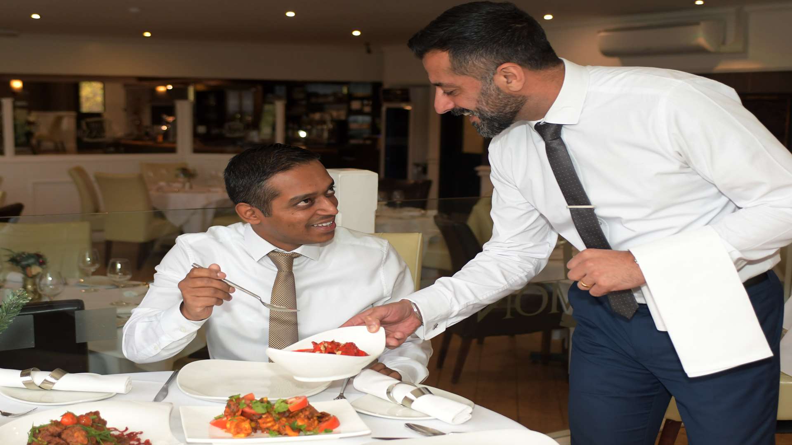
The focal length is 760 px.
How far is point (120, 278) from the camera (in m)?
2.904
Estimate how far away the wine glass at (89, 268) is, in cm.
296.3
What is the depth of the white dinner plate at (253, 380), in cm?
147.4
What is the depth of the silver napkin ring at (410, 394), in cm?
133.1
